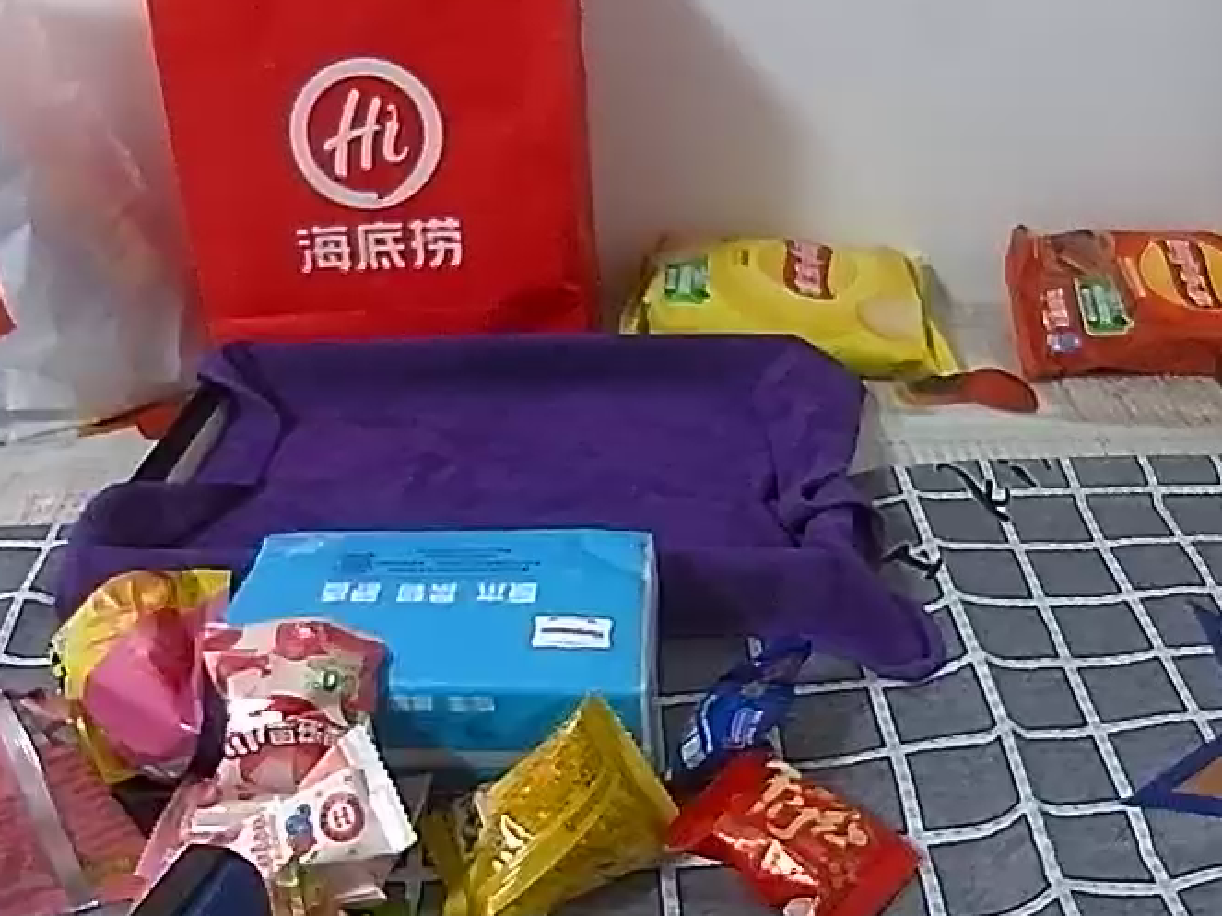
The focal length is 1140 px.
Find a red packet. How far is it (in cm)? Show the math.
Location: (799, 841)
Edges: (751, 889), (826, 788)
Size in pixels = √((826 - 751)² + (889 - 788)²) = 126 px
True size ≈ 4.1 cm
Distance = focal length × true size / size in pixels = 1140 × 4.1 / 126 = 37.1 cm
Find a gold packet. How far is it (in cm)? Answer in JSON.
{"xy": [550, 830], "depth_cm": 32.5}
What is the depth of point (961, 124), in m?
0.675
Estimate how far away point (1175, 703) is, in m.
0.422
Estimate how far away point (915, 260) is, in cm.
72.1
